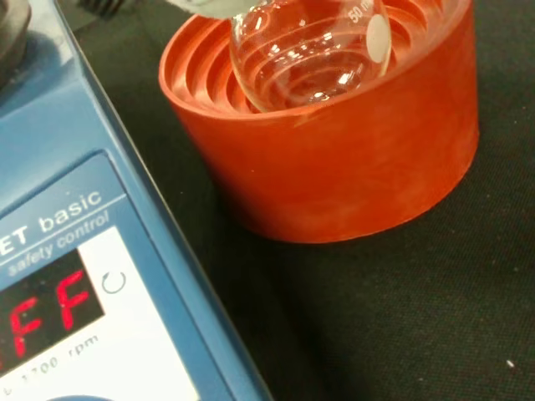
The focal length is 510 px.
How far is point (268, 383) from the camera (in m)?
0.127
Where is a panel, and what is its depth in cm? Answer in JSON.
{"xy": [50, 310], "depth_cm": 9.7}
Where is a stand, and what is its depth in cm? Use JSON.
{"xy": [334, 142], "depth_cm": 12.5}
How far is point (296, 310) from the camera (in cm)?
13.9
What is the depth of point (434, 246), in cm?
14.1
